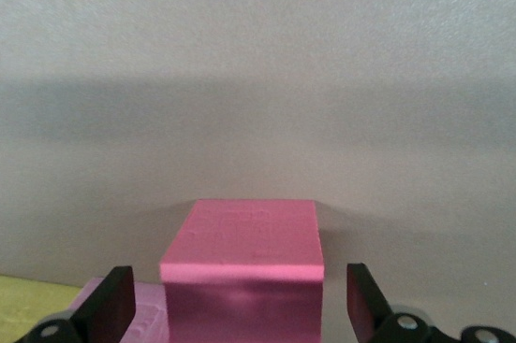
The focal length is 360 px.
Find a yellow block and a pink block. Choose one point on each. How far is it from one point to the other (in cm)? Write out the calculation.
Yellow block: pixel (4, 307), depth ≈ 18.3 cm
Pink block: pixel (243, 262), depth ≈ 12.4 cm
Offset across the image ≈ 13.3 cm
Depth offset = 18.3 - 12.4 = 5.9 cm
Total distance = sqrt(offset across the image^2 + depth offset^2) = sqrt(13.3^2 + 5.9^2) = 14.5 cm
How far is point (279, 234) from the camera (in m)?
0.146
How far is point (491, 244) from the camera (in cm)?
18.4
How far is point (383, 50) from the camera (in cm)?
16.5
